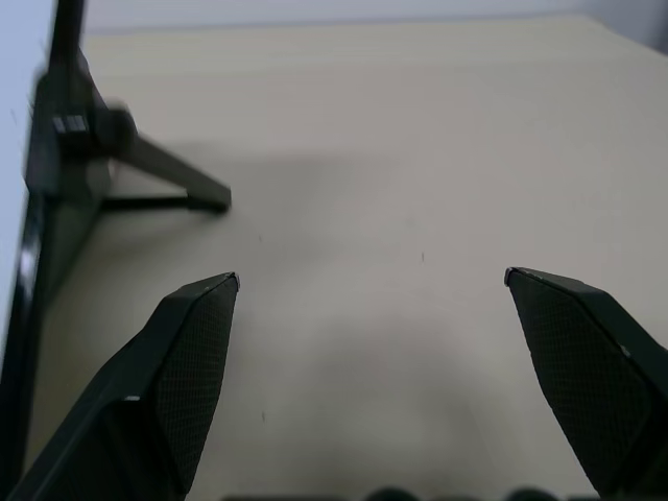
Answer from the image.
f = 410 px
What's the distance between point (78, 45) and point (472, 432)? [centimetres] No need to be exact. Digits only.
16

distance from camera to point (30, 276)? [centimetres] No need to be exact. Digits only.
11

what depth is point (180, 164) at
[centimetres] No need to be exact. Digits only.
16

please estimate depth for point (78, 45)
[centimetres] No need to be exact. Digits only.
12

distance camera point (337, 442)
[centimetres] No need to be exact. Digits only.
12

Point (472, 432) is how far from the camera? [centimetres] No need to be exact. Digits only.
12

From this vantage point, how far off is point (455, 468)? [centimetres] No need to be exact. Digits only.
11

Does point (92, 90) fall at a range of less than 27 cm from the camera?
Yep

